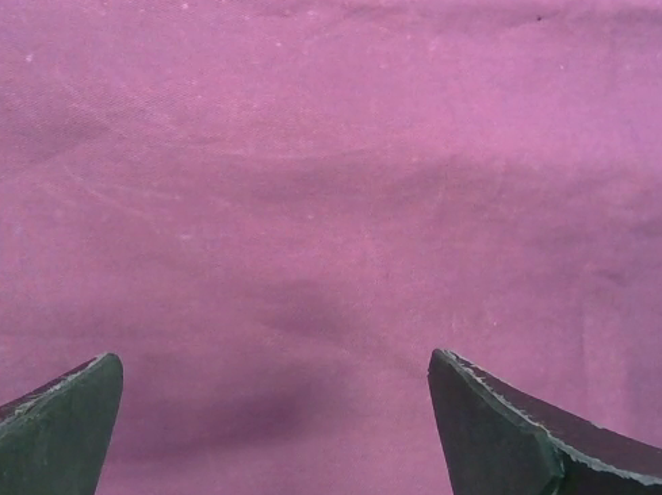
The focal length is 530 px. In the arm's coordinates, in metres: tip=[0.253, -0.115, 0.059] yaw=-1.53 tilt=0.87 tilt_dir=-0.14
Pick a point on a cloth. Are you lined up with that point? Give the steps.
Cloth: pixel (267, 173)
Spot straight below the gripper: (255, 342)
Gap right in the image ≈ 0.004 m
Gap up in the image ≈ 0.062 m
Image right, in the arm's axes = (cos(yaw), sin(yaw)) = (cos(-1.53), sin(-1.53)) = (0.041, -0.999)
Image up, in the arm's axes = (-sin(yaw), cos(yaw)) = (0.999, 0.041)
Move = gap right × image right + gap up × image up = 0.004 × (0.041, -0.999) + 0.062 × (0.999, 0.041) = (0.062, -0.001) m
Target = tip + move = (0.253, -0.115) + (0.062, -0.001) = (0.315, -0.116) m
Distance to move = √(0.062² + (-0.001)²) = 0.062 m
Lined up (within 0.02 m)? 0.062 ≥ 0.02, so no
